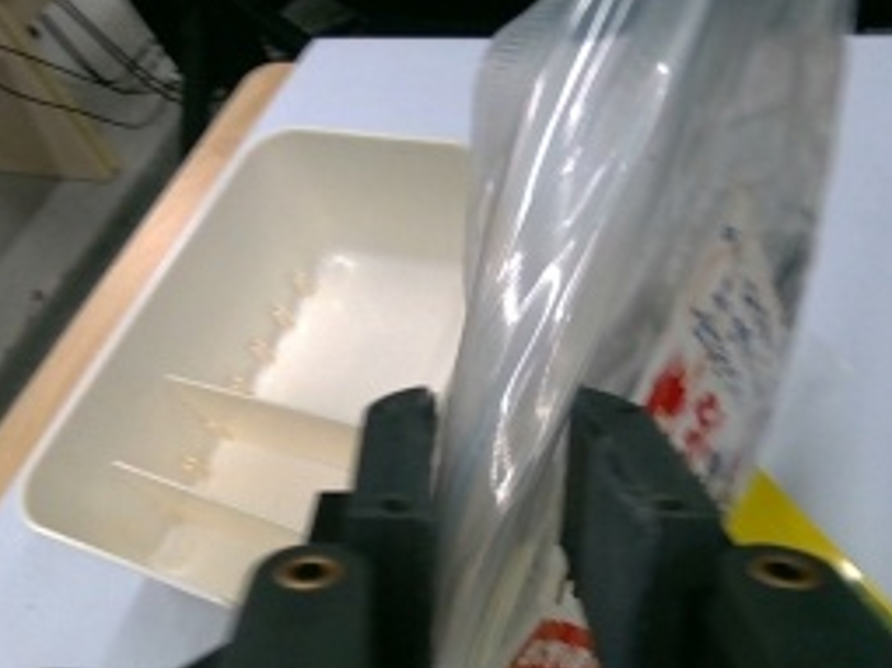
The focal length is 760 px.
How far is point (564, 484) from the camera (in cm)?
10.1
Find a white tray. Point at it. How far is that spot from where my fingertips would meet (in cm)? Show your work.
Where the fingertips would meet: pixel (485, 459), depth ≈ 11.4 cm
White tray: pixel (292, 320), depth ≈ 43.7 cm
Ahead = object depth - fingertip depth = 43.7 - 11.4 = 32.3 cm
Right of the fingertips ≈ -8.4 cm
Down from the fingertips ≈ -5.9 cm
Straight-line distance = sqrt(ahead^2 + right^2 + down^2) = sqrt(32.3^2 + (-8.4)^2 + (-5.9)^2) = 33.9 cm
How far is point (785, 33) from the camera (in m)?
0.121
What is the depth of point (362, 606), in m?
0.066
